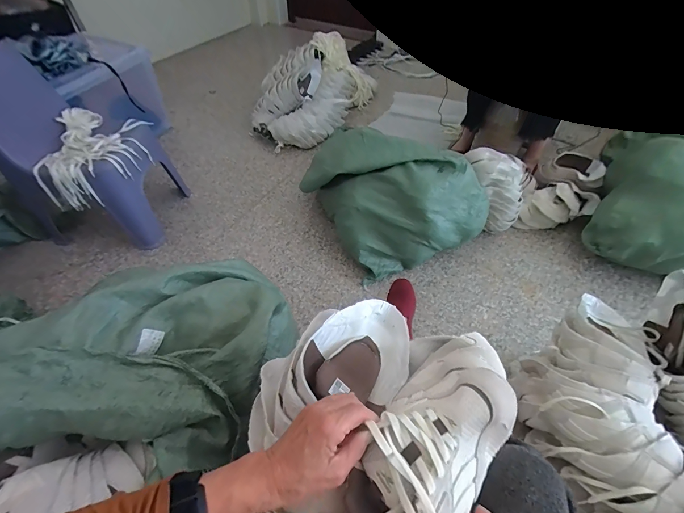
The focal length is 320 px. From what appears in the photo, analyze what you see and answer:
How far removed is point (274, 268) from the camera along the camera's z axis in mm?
1116

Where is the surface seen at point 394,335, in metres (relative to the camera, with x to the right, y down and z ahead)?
(0.084, 0.127, 0.516)

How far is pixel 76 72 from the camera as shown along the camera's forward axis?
1.14 metres

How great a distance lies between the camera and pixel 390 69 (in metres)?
2.05

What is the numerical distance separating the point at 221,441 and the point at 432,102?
1680 mm

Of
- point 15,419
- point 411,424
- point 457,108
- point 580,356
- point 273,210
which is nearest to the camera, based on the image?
point 411,424

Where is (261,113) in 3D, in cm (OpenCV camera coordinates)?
(-36.9, -65.9, 148.9)

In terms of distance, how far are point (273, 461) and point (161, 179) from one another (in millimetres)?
1334

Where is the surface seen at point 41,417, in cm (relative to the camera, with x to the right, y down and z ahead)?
(-40.8, 21.9, 43.8)

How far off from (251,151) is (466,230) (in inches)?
41.43

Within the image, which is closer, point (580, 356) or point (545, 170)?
point (580, 356)

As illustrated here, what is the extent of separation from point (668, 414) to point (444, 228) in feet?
2.00

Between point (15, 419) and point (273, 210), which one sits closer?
point (15, 419)

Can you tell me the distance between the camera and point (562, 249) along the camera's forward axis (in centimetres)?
116.6

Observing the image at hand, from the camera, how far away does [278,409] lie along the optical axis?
1.411 ft

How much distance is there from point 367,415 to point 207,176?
1289 millimetres

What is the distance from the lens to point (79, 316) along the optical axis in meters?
0.55

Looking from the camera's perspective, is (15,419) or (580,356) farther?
(580,356)

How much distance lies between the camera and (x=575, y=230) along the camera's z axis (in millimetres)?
1190

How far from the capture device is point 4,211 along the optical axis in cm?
103.6

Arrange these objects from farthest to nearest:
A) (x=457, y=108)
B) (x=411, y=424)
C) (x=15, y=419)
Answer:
1. (x=457, y=108)
2. (x=15, y=419)
3. (x=411, y=424)

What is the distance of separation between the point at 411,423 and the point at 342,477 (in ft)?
0.30

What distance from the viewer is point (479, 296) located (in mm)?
1048
